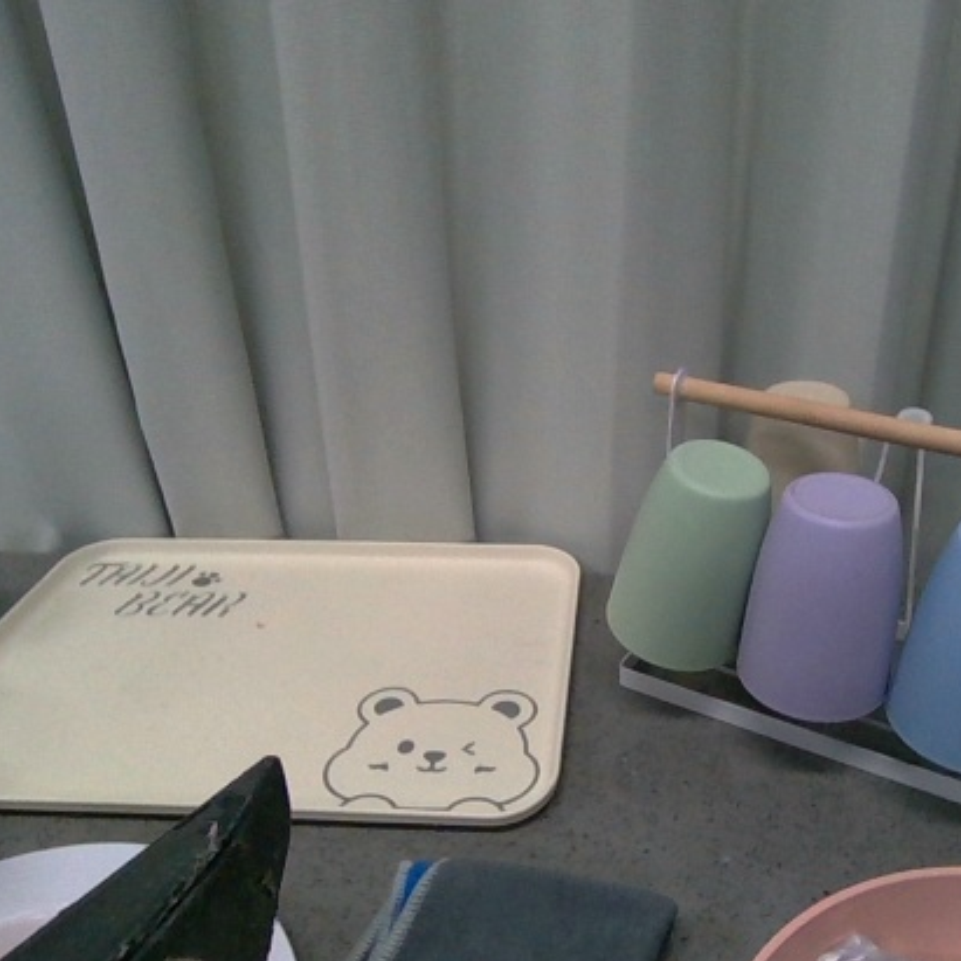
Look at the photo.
(1) Where would the pale green cup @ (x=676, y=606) land, bottom or top, once the image is given a quarter-turn counterclockwise?
Solution: top
(2) If the goal is to get the pale green cup farther from the photo's vertical midline, should I tap its right or left side?
Solution: left
